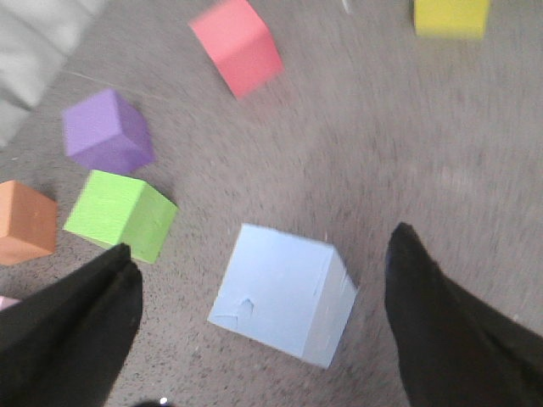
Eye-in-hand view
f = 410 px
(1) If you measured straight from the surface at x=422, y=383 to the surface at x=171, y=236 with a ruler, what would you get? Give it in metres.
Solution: 0.344 m
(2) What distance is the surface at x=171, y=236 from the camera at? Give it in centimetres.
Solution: 40.5 cm
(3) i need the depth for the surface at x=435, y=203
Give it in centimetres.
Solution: 34.6 cm
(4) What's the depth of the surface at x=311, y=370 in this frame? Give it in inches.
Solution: 12.5 in
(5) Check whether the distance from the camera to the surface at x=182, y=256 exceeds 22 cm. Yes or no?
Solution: Yes
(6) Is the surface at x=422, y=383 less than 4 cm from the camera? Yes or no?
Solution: No
